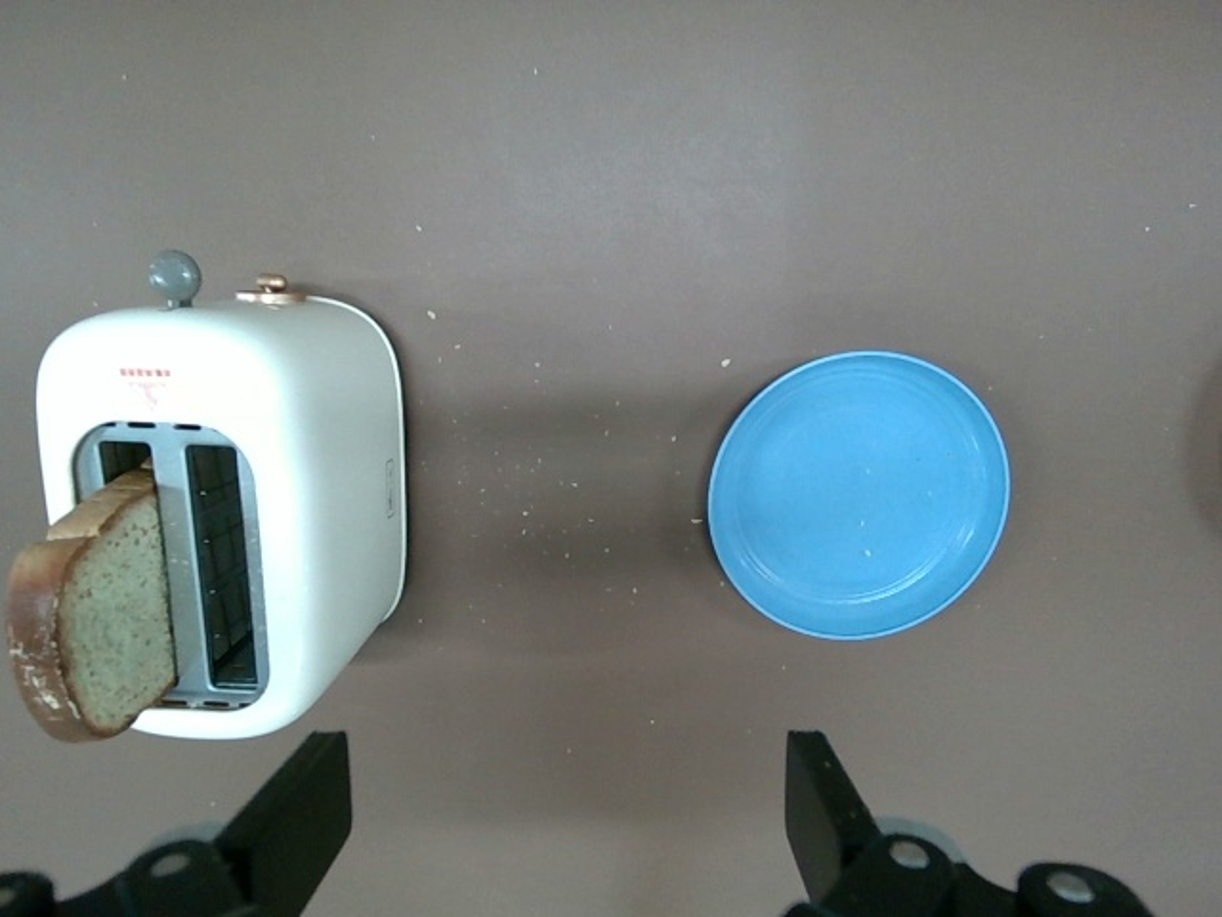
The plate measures 19.9 cm across.
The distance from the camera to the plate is 50.4 cm.
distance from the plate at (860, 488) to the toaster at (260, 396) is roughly 37.2 cm
